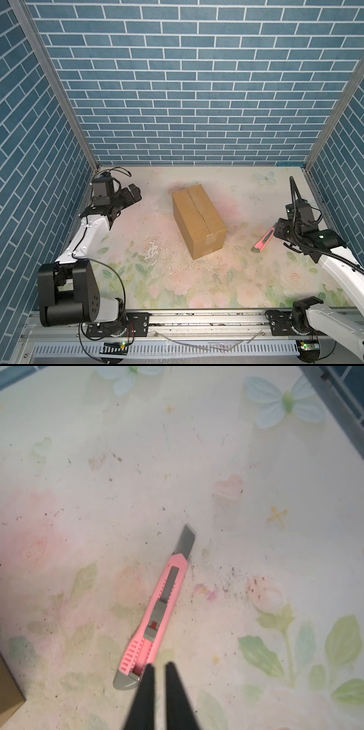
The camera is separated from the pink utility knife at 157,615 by 9.2 in.
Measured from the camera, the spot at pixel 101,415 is 12.7 in away.
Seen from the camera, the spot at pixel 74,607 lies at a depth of 9.9 in.
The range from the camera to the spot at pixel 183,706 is 2.6 in.
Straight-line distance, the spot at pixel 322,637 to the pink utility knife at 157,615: 7.0 in.
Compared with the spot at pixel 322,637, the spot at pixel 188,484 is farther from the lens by 2.0 in.
